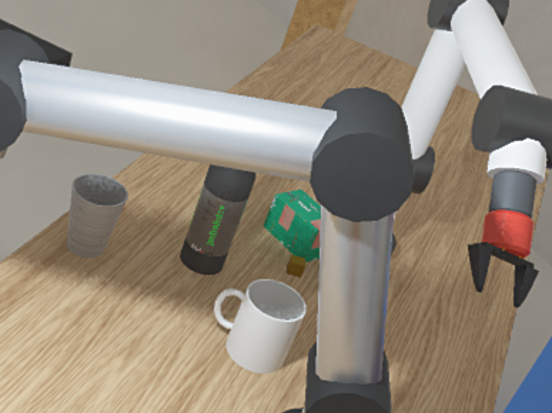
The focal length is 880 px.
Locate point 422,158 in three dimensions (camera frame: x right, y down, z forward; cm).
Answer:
(25.4, -8.4, 156.1)

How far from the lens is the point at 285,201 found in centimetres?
158.8

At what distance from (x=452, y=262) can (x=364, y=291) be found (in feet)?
2.579

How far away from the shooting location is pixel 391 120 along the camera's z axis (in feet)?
3.029

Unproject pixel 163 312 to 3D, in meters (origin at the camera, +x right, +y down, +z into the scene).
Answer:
(-0.172, 0.162, 1.346)

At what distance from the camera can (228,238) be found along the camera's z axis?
1431 mm

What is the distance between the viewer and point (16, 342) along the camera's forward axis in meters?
1.194

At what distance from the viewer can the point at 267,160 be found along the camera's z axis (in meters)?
0.926

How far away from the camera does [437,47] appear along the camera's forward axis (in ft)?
4.803

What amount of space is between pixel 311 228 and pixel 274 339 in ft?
1.045

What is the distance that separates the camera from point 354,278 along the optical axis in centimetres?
99.0

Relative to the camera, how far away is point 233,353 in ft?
4.299

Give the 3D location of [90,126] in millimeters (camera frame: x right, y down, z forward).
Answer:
(-198, -86, 926)

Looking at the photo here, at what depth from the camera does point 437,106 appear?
1.505 m

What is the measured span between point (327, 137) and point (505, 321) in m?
0.864
